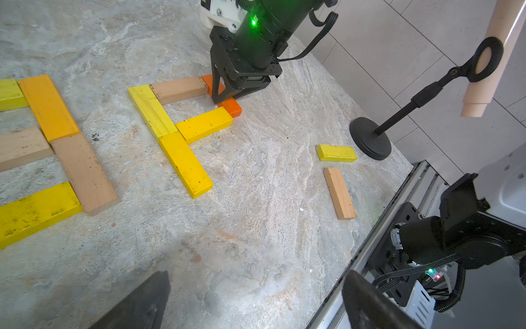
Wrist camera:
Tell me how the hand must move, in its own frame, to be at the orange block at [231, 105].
4.2 cm left / 4.0 cm up / 27.1 cm forward.

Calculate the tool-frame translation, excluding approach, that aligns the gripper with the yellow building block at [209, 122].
7.2 cm left / 2.3 cm up.

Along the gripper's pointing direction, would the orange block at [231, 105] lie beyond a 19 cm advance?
Yes.

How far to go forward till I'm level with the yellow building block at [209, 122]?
22.5 cm.

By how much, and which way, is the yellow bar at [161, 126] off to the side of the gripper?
12.9 cm left.

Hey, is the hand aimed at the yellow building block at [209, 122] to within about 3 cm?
No.

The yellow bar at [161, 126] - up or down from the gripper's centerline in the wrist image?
Up.

